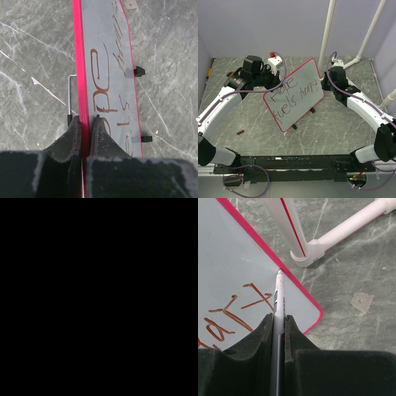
Quick one: the point at (315,318) nearer the lens than the white marker at (279,290)? Yes or no? no
Compare the depth of the point at (375,252) and the point at (245,353); which is closer to the camera? the point at (245,353)
Under 0.2 m from the camera, the point at (271,324)? Yes or no? yes
Can you tell me which is farther away, the point at (384,341) or the point at (284,317)? the point at (384,341)
What's the depth to the point at (280,341) in m? 0.109 m
